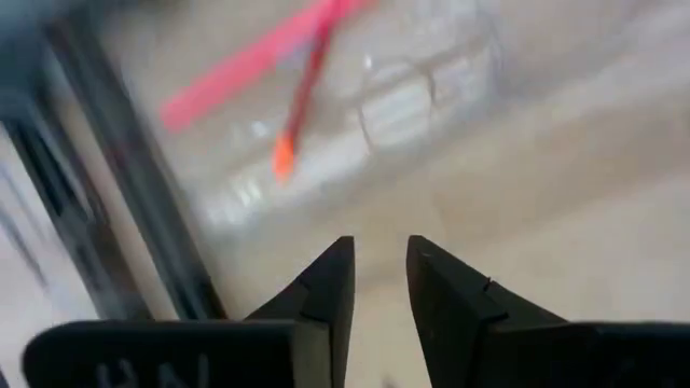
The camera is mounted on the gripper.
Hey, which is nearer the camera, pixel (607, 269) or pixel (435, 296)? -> Pixel (435, 296)
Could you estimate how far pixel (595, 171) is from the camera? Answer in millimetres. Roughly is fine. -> 215 mm
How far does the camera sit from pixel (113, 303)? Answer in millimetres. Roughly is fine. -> 241 mm
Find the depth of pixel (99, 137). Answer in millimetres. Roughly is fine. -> 231 mm
